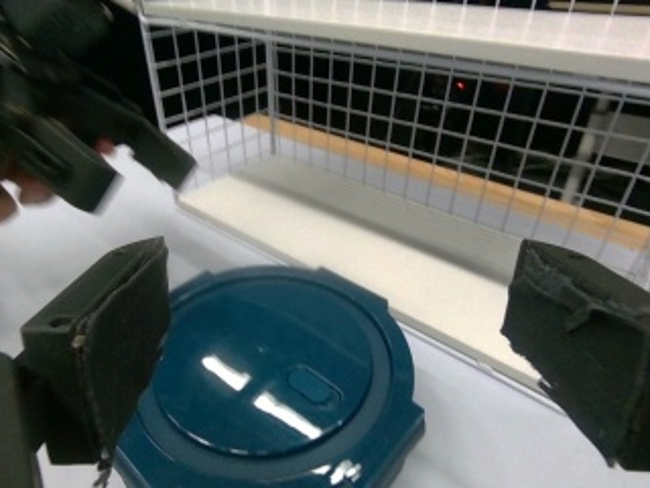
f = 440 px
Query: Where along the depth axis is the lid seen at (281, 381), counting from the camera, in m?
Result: It's roughly 0.204 m from the lens.
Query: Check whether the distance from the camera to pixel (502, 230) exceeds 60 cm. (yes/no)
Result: no
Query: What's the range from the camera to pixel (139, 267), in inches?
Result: Somewhere near 3.2 in.
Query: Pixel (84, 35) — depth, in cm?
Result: Estimated at 23.8 cm.
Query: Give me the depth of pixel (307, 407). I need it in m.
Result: It's roughly 0.193 m from the lens.
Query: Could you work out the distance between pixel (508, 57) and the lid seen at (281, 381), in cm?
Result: About 18.1 cm.
